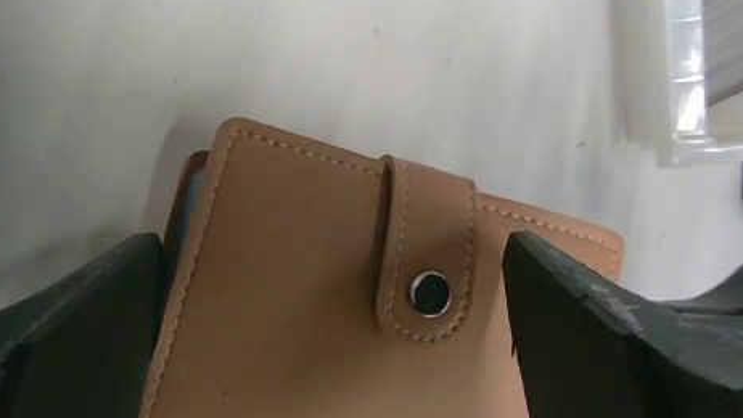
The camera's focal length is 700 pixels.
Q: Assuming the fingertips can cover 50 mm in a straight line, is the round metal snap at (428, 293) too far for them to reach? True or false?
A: false
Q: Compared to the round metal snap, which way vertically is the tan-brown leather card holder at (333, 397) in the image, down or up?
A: down
